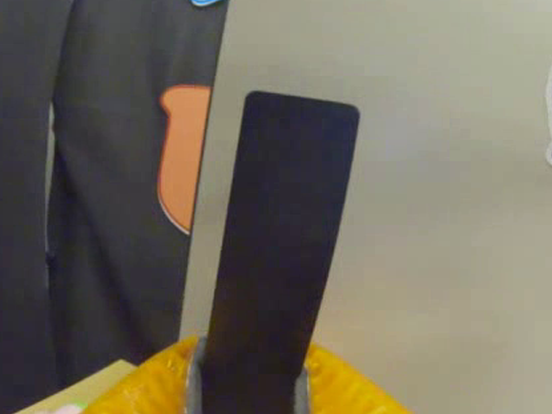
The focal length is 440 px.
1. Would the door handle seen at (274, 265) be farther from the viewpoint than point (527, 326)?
No.
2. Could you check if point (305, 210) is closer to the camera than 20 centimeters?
Yes.
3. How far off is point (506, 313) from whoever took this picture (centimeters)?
Roughly 14.2 centimeters from the viewpoint.
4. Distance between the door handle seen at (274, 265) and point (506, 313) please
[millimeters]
Straight line: 97 millimeters.
